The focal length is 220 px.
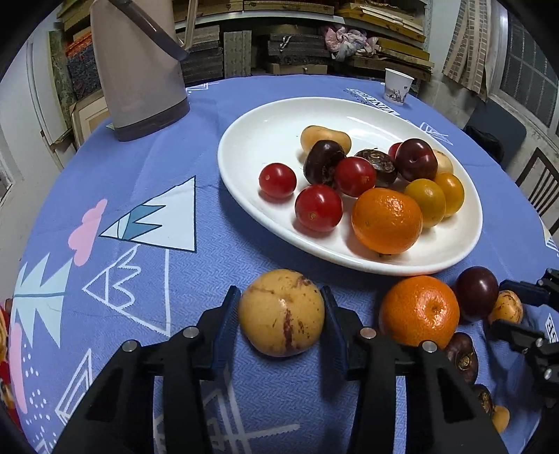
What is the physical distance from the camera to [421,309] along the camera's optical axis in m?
0.084

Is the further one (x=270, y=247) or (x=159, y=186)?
(x=159, y=186)

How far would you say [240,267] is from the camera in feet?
0.457

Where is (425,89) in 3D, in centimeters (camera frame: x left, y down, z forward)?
(-116.3, -119.2, 111.8)

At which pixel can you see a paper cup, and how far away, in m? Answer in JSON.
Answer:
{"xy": [398, 86], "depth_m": 0.348}

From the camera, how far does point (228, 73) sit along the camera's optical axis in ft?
3.205

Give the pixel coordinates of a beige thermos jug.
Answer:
(140, 66)

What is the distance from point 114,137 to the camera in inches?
11.56

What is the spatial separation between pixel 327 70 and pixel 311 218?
1437 mm

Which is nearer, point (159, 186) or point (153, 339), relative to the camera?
point (153, 339)

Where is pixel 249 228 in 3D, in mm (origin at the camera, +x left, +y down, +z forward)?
(23, -7, 158)

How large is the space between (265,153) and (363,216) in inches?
5.02

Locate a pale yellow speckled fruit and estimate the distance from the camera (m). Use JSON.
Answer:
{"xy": [281, 313], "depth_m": 0.091}

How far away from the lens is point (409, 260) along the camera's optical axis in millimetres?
128

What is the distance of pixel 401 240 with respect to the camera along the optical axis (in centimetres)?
11.1

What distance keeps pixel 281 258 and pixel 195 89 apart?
0.496 m

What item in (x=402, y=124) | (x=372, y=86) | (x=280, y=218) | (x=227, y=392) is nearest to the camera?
(x=227, y=392)

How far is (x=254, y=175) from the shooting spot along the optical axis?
0.177 m

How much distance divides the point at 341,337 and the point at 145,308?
122 mm

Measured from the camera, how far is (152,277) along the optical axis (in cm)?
13.2

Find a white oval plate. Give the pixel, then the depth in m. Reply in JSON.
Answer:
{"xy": [266, 129], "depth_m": 0.216}
